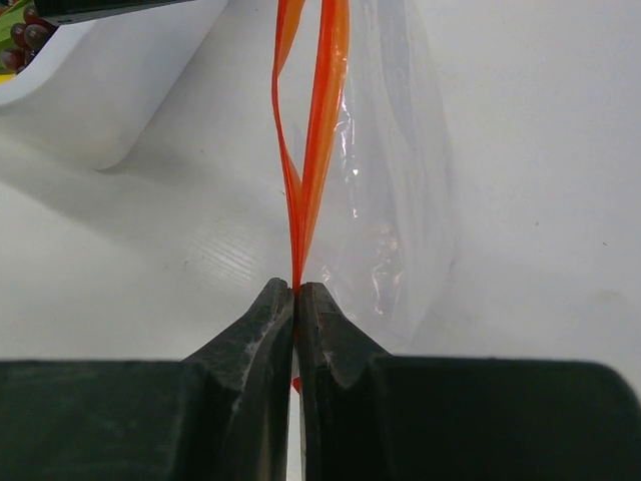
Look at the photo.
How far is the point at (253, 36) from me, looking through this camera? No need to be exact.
Around 44 cm.
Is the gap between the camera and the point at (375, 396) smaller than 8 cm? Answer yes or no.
Yes.
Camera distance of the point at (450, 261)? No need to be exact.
Around 35 cm.
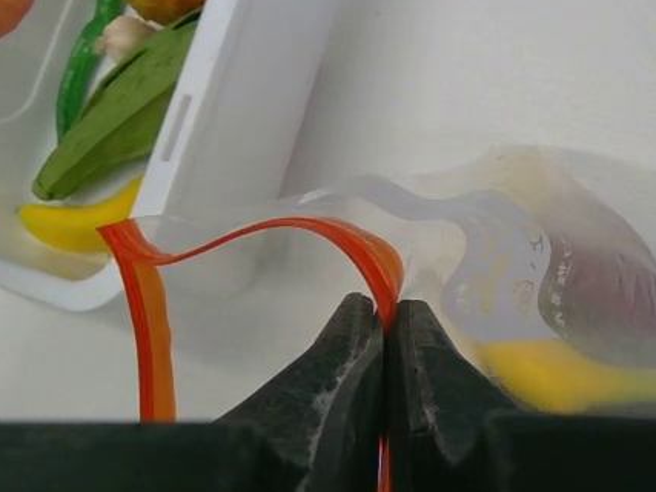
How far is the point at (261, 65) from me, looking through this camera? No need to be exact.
Around 41 cm.
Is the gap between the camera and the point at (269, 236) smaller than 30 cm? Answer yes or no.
No.
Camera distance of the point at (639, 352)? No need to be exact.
Around 34 cm.
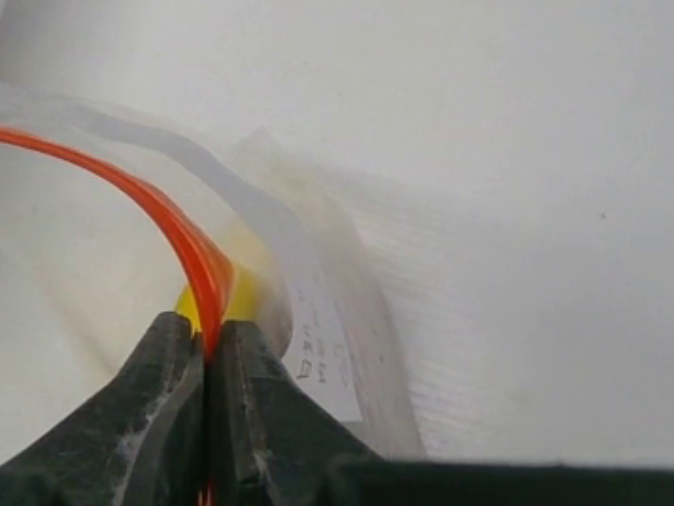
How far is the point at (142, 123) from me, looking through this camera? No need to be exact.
Around 44 cm.
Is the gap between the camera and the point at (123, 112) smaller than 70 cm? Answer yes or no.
Yes.
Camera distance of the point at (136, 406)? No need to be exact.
Around 10 cm.
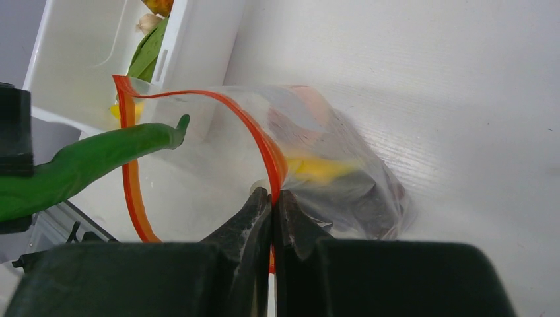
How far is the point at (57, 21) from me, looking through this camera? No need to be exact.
Around 47 cm.
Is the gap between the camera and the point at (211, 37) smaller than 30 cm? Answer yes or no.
No.
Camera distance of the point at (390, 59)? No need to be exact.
Around 36 cm.
